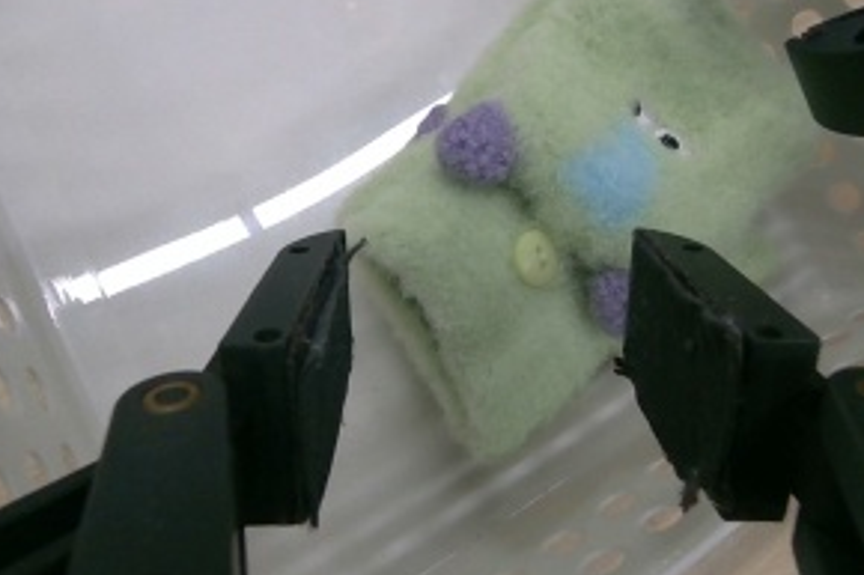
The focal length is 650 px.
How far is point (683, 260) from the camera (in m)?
0.083
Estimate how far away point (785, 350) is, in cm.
6.2
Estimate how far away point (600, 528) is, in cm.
13.4
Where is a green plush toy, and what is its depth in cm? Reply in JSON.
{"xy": [570, 245], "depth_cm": 12.9}
